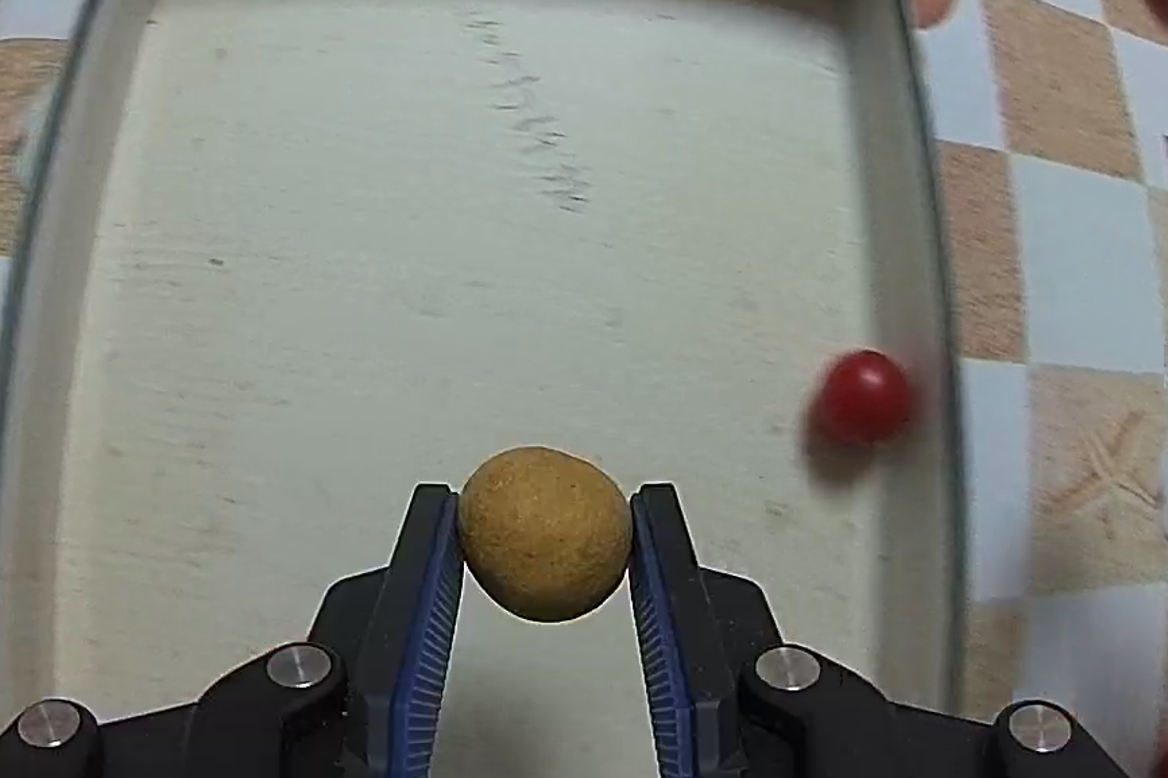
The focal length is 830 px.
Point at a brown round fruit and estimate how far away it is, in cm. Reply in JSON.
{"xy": [544, 549], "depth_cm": 10.4}
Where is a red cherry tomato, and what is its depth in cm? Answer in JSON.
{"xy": [861, 395], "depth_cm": 17.8}
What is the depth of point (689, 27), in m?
0.219
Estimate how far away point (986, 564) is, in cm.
19.0
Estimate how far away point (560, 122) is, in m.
0.207
